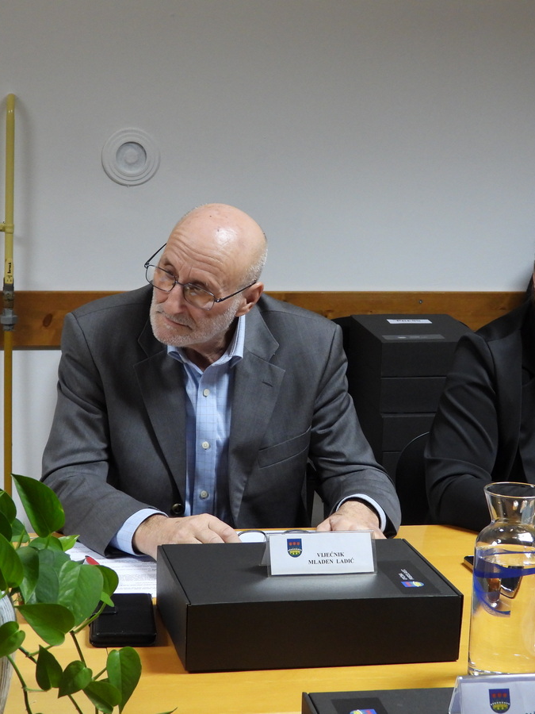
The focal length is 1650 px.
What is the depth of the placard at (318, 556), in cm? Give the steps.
Endpoints: (264, 554), (373, 551)
True size ~ 13.9 cm
Size in the image = sqrt((373 - 264)**2 + (554 - 551)**2) = 109 px
Distance = focal length * true size / size in the image = 1650 * 13.9 / 109 = 210.4 cm
